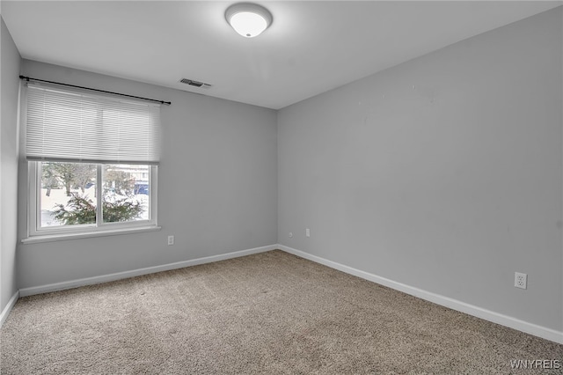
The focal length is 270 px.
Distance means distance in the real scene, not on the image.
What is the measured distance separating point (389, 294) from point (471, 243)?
38.8 inches

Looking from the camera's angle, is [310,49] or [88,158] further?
[88,158]

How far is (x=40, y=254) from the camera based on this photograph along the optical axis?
2982 millimetres

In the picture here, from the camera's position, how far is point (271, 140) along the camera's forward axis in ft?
16.1

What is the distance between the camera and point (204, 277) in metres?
3.52

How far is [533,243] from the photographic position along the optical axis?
2.19 m

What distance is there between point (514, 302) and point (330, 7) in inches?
111

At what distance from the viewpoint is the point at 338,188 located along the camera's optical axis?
3850mm

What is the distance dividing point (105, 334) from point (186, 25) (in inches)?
104

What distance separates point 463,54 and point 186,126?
3.41m

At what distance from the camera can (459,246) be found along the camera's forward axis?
8.58 ft

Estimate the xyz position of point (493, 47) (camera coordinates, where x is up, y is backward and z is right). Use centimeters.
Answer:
(122, -239, 185)

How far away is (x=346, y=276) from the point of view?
3.54 m

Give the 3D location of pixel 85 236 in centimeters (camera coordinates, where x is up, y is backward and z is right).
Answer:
(-57, -321, -230)

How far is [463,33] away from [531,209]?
5.33 ft

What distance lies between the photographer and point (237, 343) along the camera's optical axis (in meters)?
2.07

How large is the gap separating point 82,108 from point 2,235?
1601mm

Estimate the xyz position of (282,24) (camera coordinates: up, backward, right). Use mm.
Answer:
(1372, -2299, 11)

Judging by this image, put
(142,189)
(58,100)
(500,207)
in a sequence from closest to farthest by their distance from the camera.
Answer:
1. (500,207)
2. (58,100)
3. (142,189)

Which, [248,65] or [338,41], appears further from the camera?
[248,65]

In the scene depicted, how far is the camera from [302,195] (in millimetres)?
4469

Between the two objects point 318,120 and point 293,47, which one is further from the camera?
point 318,120

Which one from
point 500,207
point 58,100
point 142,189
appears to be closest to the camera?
point 500,207
